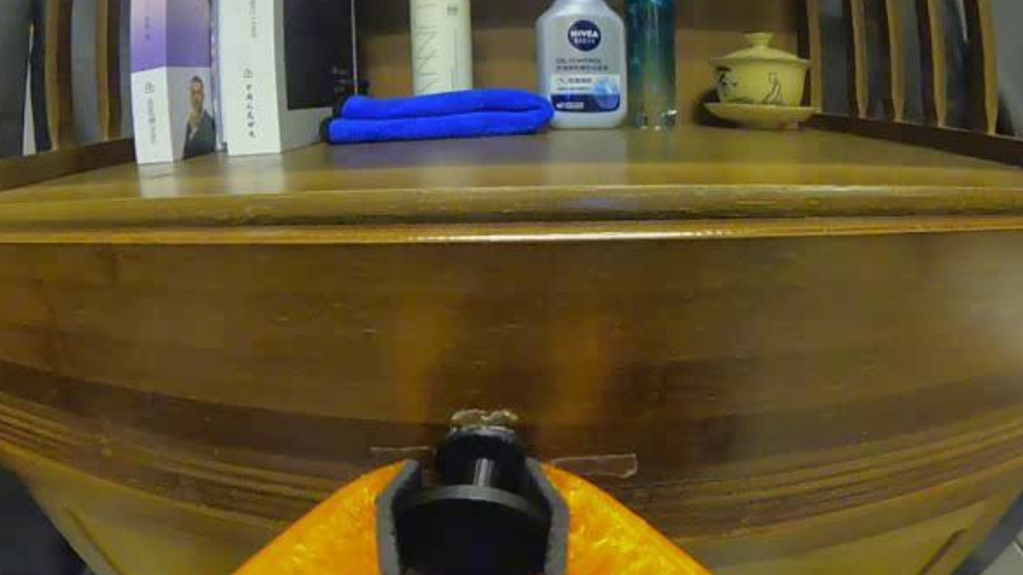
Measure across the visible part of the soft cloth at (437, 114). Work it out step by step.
Real size ≈ 13.8 cm
Edges: (327, 120), (553, 108)
Size in the image = √((553 - 327)² + (120 - 108)²) = 226 px
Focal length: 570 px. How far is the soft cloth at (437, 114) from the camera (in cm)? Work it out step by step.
Depth = focal length × real size / size in the image = 570 × 13.8 / 226 = 34.8 cm
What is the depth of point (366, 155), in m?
0.258
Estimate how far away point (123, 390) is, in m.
0.169
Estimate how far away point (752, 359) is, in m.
0.146
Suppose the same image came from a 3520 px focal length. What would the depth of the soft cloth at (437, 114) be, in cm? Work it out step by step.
Depth = focal length × real size / size in the image = 3520 × 13.8 / 226 = 214.9 cm
